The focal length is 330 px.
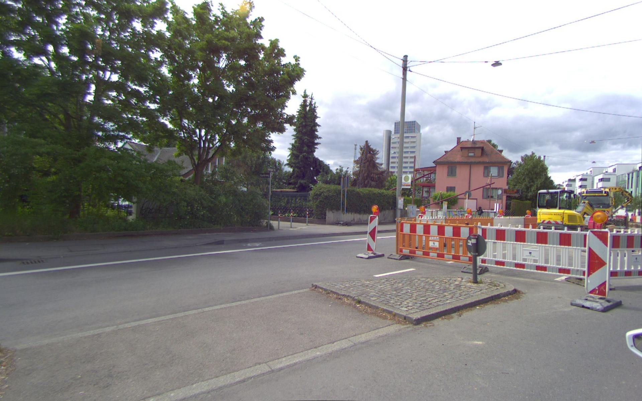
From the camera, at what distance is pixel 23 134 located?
9.18 meters

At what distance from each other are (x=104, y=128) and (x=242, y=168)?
46.1ft

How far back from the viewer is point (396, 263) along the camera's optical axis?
326 inches

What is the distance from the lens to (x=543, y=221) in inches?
624

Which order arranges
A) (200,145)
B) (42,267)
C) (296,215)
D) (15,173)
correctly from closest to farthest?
(42,267) < (15,173) < (200,145) < (296,215)

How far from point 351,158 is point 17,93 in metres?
21.0

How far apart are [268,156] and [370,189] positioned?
9241 mm

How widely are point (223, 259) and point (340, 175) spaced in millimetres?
13023

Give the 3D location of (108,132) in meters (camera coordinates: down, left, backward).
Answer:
(-2.35, 7.48, -11.45)

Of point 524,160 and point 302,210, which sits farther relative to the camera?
point 524,160

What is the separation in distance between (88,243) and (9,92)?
497 cm

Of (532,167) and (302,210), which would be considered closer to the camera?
(302,210)

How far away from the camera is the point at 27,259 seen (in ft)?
25.5

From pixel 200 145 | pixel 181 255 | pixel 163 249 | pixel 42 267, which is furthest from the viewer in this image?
pixel 200 145

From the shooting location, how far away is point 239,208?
48.7 ft

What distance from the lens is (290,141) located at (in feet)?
83.6

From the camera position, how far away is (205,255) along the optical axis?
8.86 metres

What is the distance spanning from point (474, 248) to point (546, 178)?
6161 centimetres

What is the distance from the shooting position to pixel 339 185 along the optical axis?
20549mm

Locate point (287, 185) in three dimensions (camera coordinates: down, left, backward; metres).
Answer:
(-1.33, 2.92, -26.30)

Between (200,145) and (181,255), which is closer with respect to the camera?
(181,255)

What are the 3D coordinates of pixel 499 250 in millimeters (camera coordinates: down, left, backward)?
(1526, -5876, -11011)

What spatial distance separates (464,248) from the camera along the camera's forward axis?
624 centimetres
